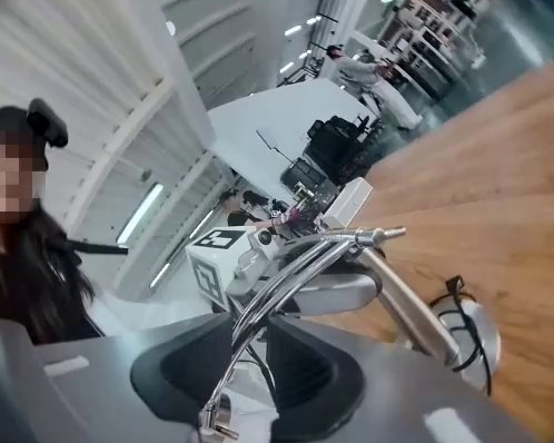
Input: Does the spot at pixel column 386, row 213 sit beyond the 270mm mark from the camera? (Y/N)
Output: Y
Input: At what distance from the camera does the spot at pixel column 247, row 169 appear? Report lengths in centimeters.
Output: 297.9cm
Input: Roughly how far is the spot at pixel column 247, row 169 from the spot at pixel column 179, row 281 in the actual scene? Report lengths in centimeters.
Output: 391.2cm
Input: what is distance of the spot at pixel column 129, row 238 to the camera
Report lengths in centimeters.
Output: 271.2cm
